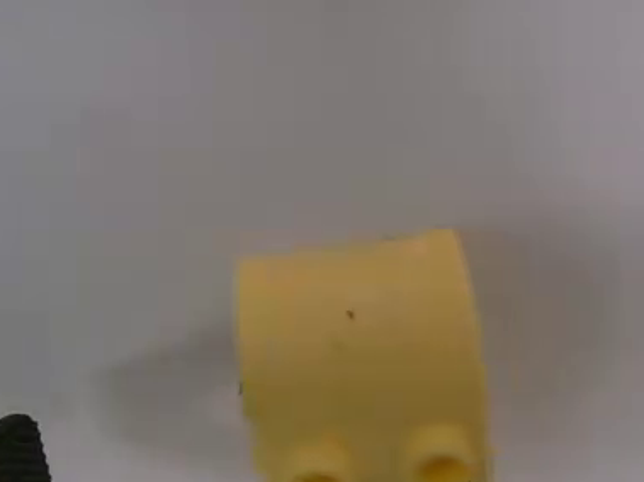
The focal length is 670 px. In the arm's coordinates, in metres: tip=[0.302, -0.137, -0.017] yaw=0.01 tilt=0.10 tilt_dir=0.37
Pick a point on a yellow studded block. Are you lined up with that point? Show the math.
Yellow studded block: pixel (369, 408)
Where the gripper would land: (366, 448)
Gap right in the picture ≈ 0.000 m
Gap up in the picture ≈ 0.011 m
Picture right, in the arm's axes = (cos(yaw), sin(yaw)) = (cos(0.01), sin(0.01)) = (1.000, 0.010)
Picture up, in the arm's axes = (-sin(yaw), cos(yaw)) = (-0.010, 1.000)
Move = gap right × picture right + gap up × picture up = 0.000 × (1.000, 0.010) + 0.011 × (-0.010, 1.000) = (0.000, 0.011) m
Target = tip + move = (0.302, -0.137) + (0.000, 0.011) = (0.302, -0.126) m
Length of the move = √(0.000² + 0.011²) = 0.011 m
Lined up (within 0.02 m)? 0.011 < 0.02, so yes
